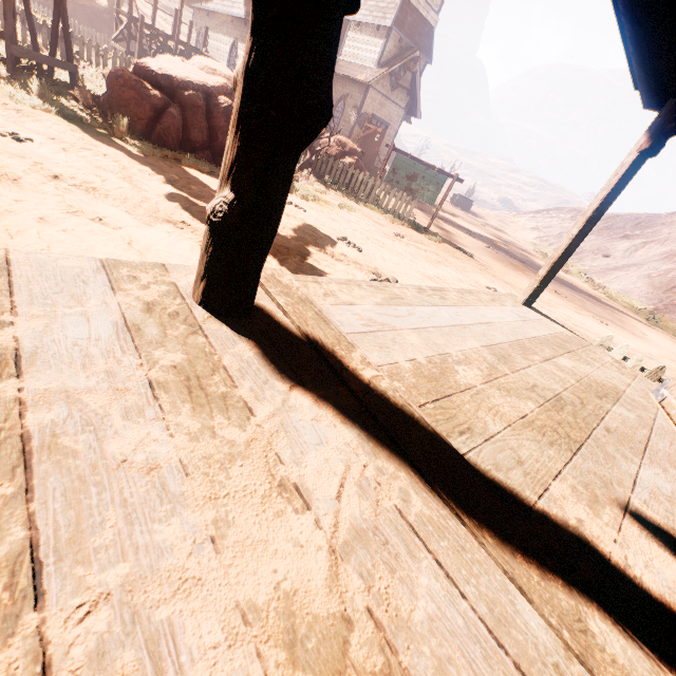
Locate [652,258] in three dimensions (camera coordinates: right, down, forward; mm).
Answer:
(30505, -7742, 32812)

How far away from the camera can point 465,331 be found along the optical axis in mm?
2668

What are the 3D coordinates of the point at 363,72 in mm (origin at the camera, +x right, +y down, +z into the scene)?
(1597, -16394, 20859)

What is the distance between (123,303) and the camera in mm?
1285

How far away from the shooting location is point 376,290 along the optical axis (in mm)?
2590

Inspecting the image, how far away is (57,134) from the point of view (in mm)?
5578

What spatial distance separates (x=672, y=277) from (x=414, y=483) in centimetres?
3926

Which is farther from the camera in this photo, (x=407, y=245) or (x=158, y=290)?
(x=407, y=245)

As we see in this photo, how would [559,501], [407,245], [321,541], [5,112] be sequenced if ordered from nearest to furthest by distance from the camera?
[321,541]
[559,501]
[5,112]
[407,245]

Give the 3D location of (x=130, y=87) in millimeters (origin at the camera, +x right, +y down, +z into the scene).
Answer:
(-4210, -5088, 6855)

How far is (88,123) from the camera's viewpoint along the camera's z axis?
6770 mm

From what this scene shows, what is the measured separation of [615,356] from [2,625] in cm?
644

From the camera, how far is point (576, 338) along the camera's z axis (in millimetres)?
4125

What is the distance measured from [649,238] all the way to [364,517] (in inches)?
2225

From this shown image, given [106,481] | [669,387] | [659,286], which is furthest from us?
[659,286]

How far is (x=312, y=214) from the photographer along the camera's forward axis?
8211 millimetres

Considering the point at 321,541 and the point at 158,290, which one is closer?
the point at 321,541

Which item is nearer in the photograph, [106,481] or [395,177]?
[106,481]

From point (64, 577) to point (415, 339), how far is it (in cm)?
187

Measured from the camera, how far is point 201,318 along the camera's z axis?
1406 mm

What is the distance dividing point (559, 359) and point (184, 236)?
4.47 m

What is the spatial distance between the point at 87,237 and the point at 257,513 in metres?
3.77

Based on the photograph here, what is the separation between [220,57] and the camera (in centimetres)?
2228
